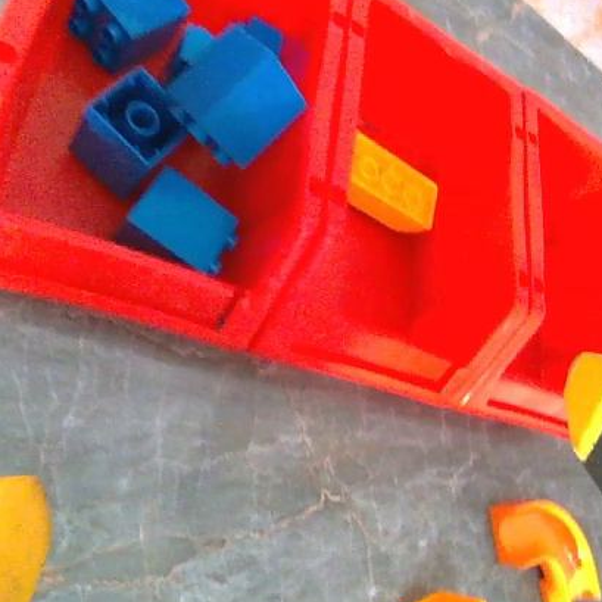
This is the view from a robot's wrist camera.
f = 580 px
The lateral shift required before the jaws line up with the tray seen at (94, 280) is 86 millimetres left.
Depth-wise, along the approach, the tray lies in front of the fingers by 122 millimetres.
